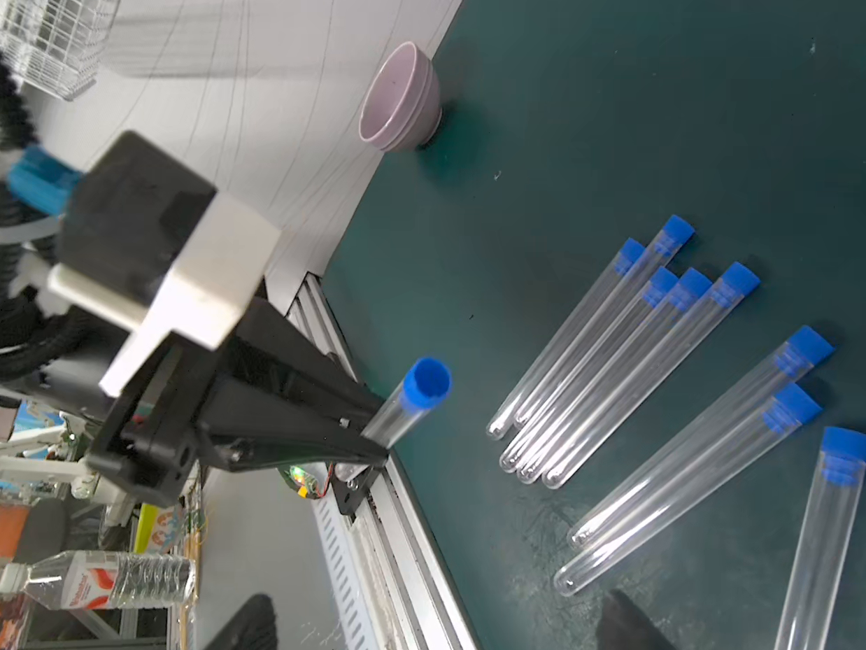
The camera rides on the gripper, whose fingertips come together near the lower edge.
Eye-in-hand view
Operator: How much reach is still needed along the approach axis to get level with the test tube near column 792, row 406?
A) 11.6 centimetres
B) 19.1 centimetres
Robot: A
Operator: Sideways, where's the test tube near column 792, row 406 compared to the fingertips?
A) left 16.0 centimetres
B) right 16.0 centimetres
Robot: B
